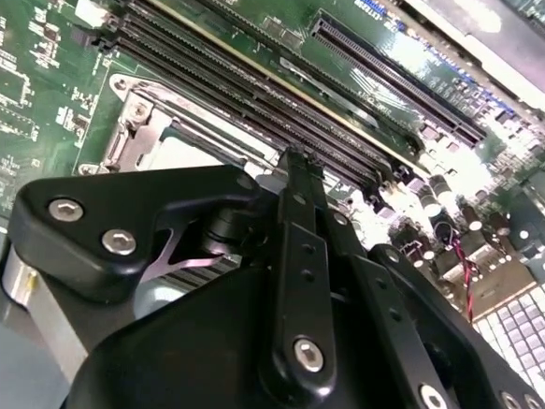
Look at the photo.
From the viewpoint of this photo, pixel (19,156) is 7.5 inches away.
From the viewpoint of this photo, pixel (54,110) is 6.8 inches away.
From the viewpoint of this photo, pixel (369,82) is 6.2 inches away.
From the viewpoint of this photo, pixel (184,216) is 3.7 inches away.
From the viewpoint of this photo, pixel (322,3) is 5.5 inches away.
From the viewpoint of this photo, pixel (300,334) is 2.6 inches away.
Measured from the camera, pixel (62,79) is 6.4 inches away.
